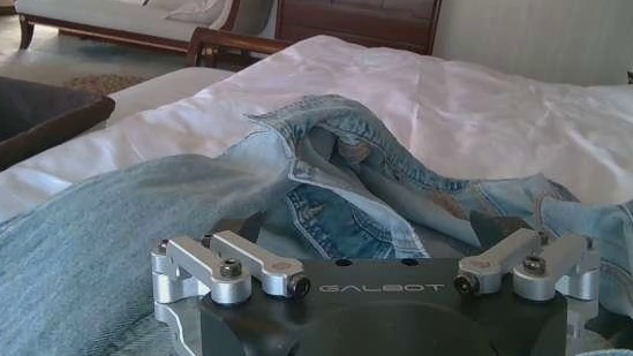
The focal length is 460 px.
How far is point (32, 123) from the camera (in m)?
0.71
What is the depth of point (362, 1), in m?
3.18
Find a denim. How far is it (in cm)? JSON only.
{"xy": [62, 271], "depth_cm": 25.0}
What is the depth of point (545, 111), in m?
1.23
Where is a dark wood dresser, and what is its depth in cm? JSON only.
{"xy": [368, 10], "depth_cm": 319.1}
